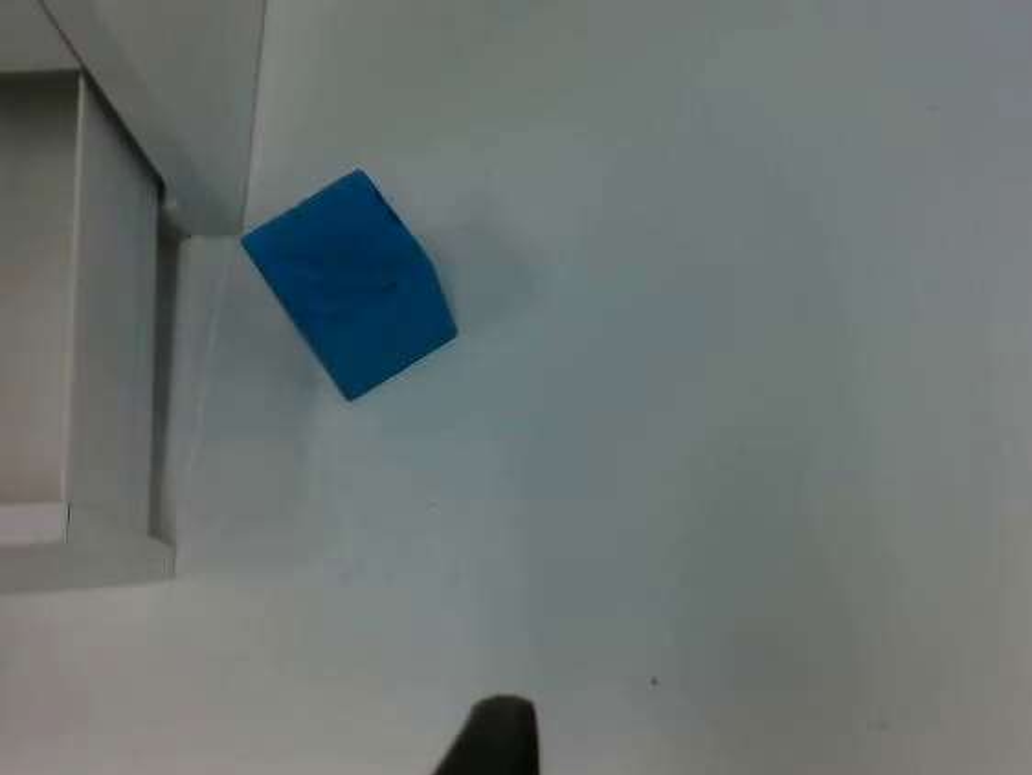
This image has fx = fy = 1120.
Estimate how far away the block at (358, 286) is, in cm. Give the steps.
Physical span ≈ 6.8 cm
Endpoints: (301, 201), (410, 364)
Apparent span = √((410 - 301)² + (364 - 201)²) = 196 px
Distance = focal length × physical span / apparent span = 1120 × 6.8 / 196 = 38.9 cm
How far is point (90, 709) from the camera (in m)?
0.378
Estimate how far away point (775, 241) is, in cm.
43.7
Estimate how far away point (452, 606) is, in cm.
38.6
